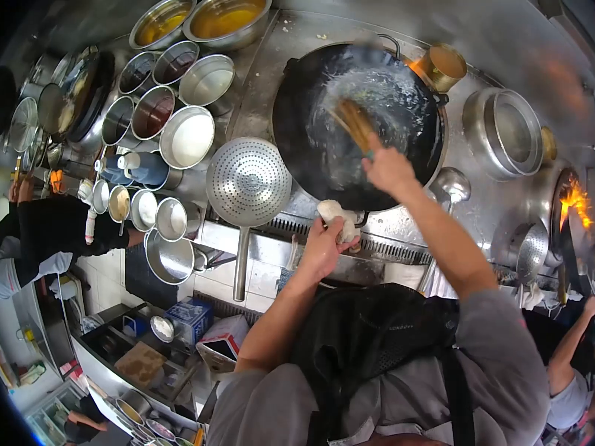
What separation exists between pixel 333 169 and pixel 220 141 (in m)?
0.327

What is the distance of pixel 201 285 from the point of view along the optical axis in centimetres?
146.5

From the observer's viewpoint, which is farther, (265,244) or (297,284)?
(265,244)

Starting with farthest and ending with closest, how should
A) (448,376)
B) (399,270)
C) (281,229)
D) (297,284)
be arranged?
(281,229) → (399,270) → (297,284) → (448,376)

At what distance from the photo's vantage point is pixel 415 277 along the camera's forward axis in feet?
1.976

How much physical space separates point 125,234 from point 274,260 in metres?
1.055

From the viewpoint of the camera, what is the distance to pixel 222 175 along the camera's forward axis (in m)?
0.627

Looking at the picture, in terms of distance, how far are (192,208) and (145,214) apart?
171 millimetres

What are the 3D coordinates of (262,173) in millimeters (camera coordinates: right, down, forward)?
(-100, -140, 642)

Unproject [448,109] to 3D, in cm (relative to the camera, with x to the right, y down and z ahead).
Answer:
(54.6, -41.9, 63.5)

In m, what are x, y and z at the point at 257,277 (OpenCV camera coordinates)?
(-0.257, 0.347, 1.427)

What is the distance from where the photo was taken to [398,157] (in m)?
0.419

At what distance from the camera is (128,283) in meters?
1.518

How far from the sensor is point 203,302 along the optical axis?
144.3cm

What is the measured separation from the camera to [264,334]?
1.238ft

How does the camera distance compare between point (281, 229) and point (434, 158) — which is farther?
point (281, 229)

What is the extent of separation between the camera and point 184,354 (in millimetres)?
1183

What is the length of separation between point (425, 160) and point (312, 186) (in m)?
0.300

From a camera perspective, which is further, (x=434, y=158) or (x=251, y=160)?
(x=251, y=160)

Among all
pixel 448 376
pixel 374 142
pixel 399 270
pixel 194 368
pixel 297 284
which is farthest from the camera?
pixel 194 368

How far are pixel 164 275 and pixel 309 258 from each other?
2.433 ft

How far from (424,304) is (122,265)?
6.835 feet

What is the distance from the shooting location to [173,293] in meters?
1.467
